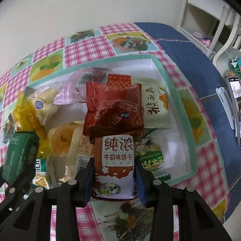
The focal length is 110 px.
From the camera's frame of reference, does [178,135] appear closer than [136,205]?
No

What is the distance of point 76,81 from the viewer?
145 millimetres

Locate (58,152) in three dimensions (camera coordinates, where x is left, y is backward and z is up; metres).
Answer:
(0.087, -0.139, -0.045)

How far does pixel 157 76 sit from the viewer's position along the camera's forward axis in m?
0.208

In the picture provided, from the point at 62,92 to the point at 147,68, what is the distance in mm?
172

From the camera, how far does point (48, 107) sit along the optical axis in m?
0.143

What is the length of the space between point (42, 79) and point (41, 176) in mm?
194

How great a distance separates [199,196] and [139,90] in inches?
5.07

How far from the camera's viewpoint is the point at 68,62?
0.238 meters

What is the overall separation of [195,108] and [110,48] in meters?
0.238

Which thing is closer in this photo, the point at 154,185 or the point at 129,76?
the point at 154,185

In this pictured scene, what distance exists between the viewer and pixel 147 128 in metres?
0.159

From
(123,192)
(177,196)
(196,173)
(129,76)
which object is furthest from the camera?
(129,76)

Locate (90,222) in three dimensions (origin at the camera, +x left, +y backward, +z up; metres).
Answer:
(0.044, -0.119, -0.157)

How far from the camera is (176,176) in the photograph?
0.476 ft

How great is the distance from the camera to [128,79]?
200mm

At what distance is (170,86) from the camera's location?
17.8 cm
